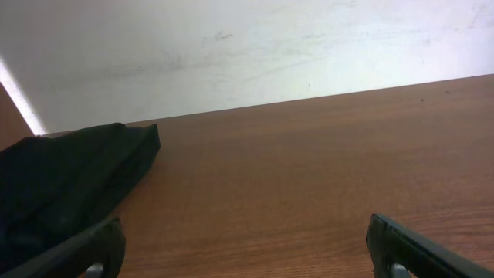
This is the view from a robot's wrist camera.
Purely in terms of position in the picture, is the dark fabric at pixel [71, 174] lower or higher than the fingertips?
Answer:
higher
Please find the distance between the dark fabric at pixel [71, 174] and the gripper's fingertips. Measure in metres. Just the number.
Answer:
0.354
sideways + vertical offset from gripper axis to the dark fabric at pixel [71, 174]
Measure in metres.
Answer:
left by 0.247, down by 0.125
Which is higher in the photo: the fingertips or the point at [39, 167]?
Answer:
the point at [39, 167]
